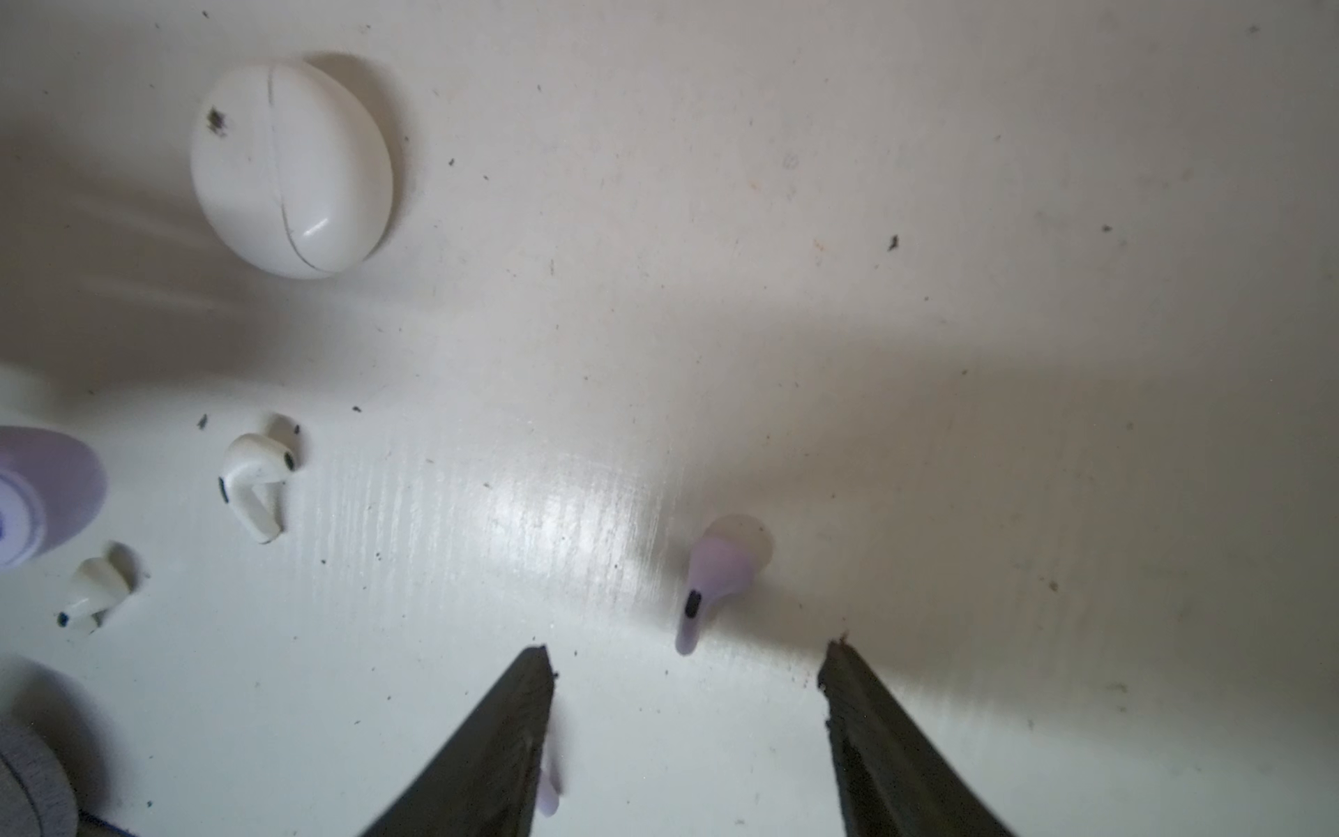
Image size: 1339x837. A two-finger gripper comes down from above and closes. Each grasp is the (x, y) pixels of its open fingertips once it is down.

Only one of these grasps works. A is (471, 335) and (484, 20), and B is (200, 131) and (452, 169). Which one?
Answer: B

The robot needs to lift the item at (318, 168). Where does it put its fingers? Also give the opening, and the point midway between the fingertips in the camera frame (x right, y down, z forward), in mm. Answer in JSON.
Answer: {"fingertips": [[298, 319], [347, 35]], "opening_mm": 70, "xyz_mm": [-97, -55, 125]}

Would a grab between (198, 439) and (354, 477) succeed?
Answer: Yes

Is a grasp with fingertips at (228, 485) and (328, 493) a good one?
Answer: Yes

